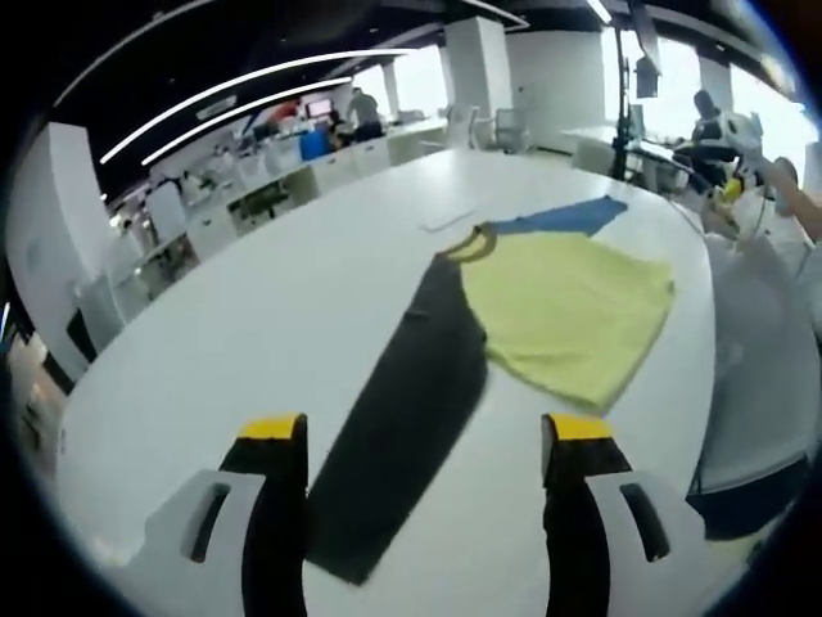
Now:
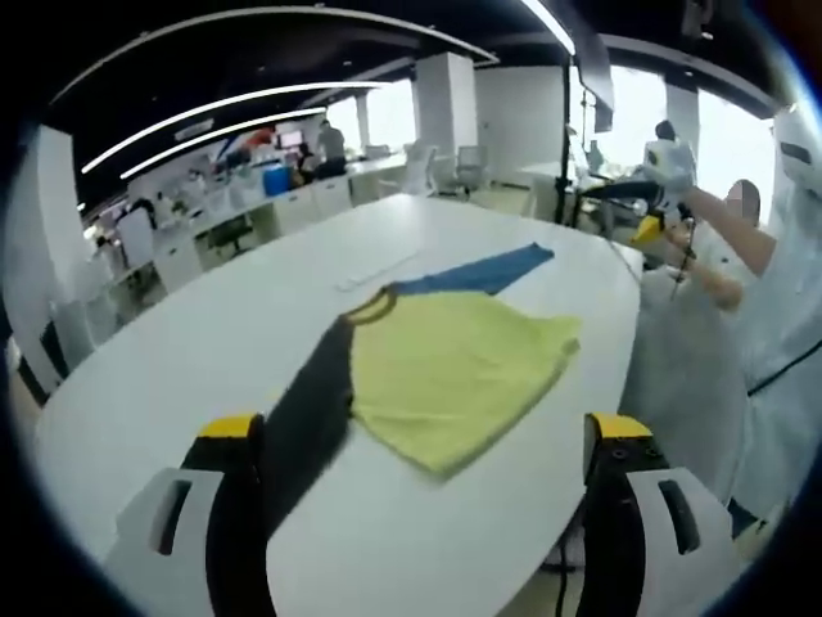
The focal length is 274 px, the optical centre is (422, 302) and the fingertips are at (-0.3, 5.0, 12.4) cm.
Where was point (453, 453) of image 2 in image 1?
[608, 386]
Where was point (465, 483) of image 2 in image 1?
[624, 414]
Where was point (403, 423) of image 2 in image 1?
[545, 359]
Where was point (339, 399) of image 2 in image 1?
[470, 338]
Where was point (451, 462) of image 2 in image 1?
[607, 394]
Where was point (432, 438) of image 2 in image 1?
[582, 372]
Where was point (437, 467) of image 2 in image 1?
[599, 400]
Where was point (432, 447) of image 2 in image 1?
[587, 382]
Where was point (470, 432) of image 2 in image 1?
[614, 365]
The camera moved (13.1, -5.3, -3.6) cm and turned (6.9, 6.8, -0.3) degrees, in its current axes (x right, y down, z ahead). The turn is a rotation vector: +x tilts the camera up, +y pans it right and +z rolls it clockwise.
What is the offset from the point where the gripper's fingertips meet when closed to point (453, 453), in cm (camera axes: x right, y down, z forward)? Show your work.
In image 1: (608, 386)
Lens distortion: too large to triangulate
Depth by eye ≈ 27.4 cm
Right of the camera ≈ 3.5 cm
Down from the camera ≈ 17.0 cm
From the fingertips = (right, down, depth) − fingertips = (3.5, 17.0, 27.4) − (-0.3, 5.0, 12.4) = (3.8, 12.0, 15.0) cm
Between the fingers? no
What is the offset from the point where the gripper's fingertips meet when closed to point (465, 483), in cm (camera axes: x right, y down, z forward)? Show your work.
In image 1: (624, 414)
Lens distortion: too large to triangulate
Depth by eye ≈ 25.0 cm
Right of the camera ≈ 4.7 cm
Down from the camera ≈ 19.9 cm
From the fingertips = (right, down, depth) − fingertips = (4.7, 19.9, 25.0) − (-0.3, 5.0, 12.4) = (5.0, 14.9, 12.6) cm
Between the fingers? no
